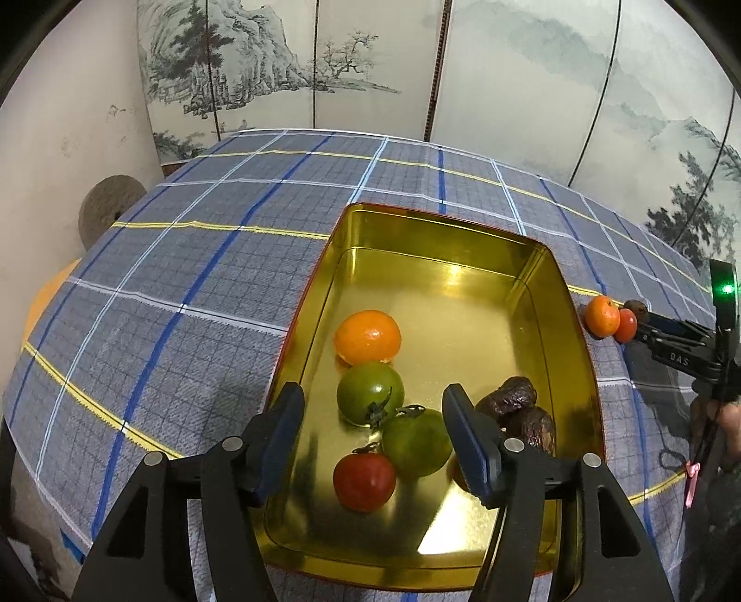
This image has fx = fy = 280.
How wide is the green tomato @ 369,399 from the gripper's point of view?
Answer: around 3.5 cm
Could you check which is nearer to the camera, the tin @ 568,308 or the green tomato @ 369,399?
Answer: the green tomato
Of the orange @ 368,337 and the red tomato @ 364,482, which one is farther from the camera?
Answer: the orange
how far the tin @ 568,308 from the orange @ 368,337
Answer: around 14.4 cm
